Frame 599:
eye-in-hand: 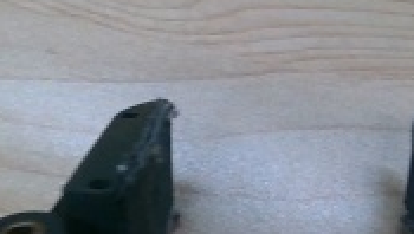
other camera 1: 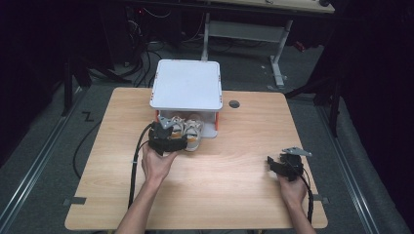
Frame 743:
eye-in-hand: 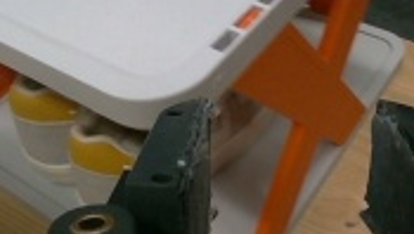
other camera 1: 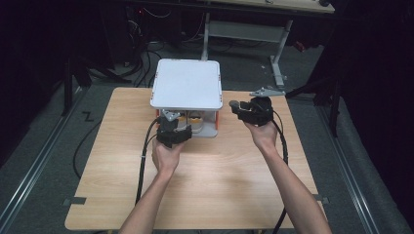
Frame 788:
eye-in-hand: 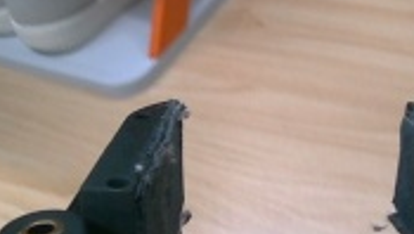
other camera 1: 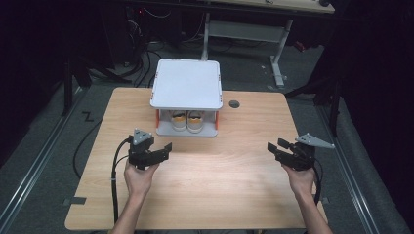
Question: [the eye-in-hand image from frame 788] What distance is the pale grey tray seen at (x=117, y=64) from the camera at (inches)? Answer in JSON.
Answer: {"value_in": 13.5}

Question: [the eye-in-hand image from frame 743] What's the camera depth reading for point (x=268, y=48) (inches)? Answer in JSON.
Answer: {"value_in": 7.8}

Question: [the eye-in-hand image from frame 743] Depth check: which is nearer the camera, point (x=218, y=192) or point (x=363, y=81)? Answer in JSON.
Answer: {"value": "point (x=218, y=192)"}

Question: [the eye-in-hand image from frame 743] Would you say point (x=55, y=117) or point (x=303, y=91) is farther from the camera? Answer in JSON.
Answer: {"value": "point (x=55, y=117)"}

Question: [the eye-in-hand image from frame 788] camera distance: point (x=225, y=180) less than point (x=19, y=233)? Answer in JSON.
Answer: {"value": false}

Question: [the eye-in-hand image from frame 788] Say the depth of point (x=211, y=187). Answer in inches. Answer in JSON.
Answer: {"value_in": 10.6}

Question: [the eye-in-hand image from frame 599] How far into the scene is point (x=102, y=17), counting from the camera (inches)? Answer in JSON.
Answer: {"value_in": 5.4}

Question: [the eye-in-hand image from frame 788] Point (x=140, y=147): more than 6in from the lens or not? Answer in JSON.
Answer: {"value": false}

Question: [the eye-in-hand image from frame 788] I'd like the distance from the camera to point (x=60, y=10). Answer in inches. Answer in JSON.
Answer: {"value_in": 13.6}

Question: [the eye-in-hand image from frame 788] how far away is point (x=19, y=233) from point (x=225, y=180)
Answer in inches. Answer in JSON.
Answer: {"value_in": 7.9}

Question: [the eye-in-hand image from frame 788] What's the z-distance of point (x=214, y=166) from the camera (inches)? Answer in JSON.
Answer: {"value_in": 10.9}

